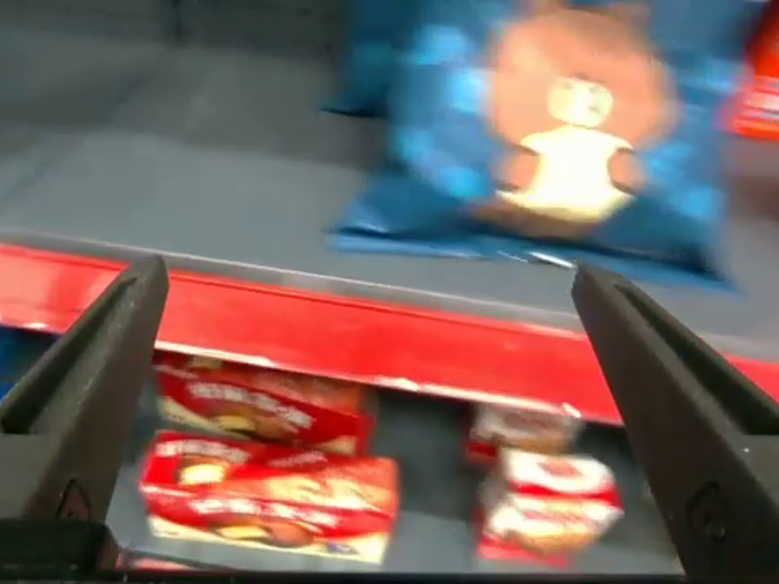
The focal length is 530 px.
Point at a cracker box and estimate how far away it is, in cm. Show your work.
Pixel: (247, 493)
Opposite edges: (142, 481), (396, 512)
Apparent size = √((396 − 142)² + (512 − 481)²) = 256 px
Real size ≈ 24.4 cm
Distance = focal length × real size / apparent size = 530 × 24.4 / 256 = 50.5 cm
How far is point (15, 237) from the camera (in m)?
0.264
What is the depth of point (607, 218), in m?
0.266
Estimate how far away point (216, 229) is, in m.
0.280
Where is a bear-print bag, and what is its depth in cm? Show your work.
Pixel: (554, 163)
Opposite edges: (391, 114), (719, 147)
Apparent size = √((719 − 391)² + (147 − 114)²) = 330 px
Real size ≈ 16.1 cm
Distance = focal length × real size / apparent size = 530 × 16.1 / 330 = 25.9 cm
